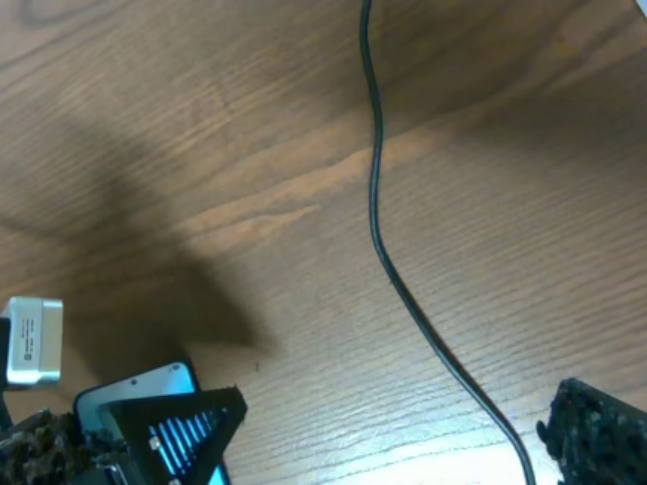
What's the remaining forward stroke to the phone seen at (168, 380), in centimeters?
18.4 cm.
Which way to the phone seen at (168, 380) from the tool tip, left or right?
That's left.
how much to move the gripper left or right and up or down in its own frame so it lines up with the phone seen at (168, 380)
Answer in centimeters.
The gripper should go 8.0 cm to the left and 12.8 cm down.
